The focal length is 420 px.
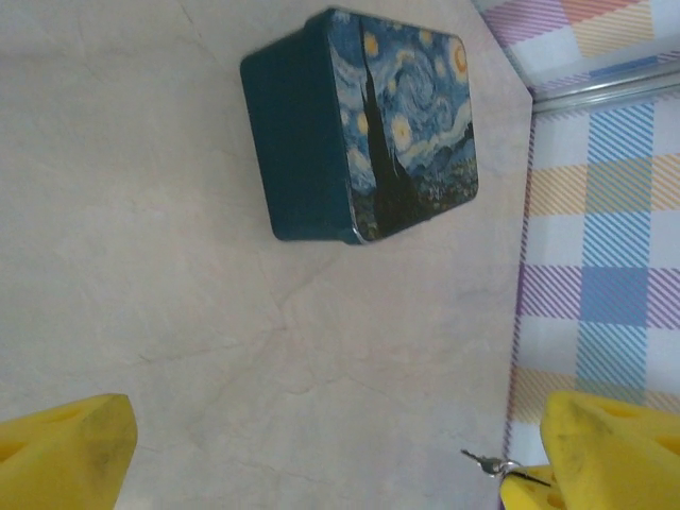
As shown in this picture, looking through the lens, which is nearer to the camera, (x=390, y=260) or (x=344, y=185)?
(x=344, y=185)

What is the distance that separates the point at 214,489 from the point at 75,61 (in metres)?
0.25

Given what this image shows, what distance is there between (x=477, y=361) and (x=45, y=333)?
0.49m

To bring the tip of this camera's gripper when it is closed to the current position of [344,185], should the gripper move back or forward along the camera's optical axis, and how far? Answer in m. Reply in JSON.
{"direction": "forward", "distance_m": 0.135}

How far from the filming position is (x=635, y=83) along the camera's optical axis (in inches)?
25.48

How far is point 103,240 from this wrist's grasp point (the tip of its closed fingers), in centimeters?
16.5

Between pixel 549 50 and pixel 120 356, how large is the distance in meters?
0.71

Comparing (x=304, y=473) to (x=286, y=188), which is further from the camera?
(x=304, y=473)

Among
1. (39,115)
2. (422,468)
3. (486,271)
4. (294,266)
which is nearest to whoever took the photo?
(39,115)

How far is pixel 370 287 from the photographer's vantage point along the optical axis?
368 mm

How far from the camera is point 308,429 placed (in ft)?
1.02

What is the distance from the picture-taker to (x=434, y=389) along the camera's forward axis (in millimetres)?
457

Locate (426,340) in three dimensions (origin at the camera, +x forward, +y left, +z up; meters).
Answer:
(0.443, -0.099, -0.089)

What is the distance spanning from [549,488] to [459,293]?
282 millimetres

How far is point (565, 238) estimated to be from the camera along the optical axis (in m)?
0.69

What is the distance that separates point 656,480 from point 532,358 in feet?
2.30

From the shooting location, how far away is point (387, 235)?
255mm

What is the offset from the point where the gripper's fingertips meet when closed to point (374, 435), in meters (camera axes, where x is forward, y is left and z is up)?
(0.282, -0.036, -0.126)

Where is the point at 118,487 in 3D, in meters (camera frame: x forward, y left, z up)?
(0.088, 0.046, -0.049)

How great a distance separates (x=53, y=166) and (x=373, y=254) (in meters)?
0.25

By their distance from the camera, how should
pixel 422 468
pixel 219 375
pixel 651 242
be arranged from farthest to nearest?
pixel 651 242
pixel 422 468
pixel 219 375

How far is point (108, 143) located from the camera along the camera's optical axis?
20.5 cm

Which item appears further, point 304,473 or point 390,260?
point 390,260

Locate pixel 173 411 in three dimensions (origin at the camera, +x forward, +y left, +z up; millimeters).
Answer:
(232, 90, -87)

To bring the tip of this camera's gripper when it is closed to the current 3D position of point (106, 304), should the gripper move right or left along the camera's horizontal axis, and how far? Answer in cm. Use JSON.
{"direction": "left", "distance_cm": 11.3}

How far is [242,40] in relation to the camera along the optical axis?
263 mm

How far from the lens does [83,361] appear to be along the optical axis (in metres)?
0.20
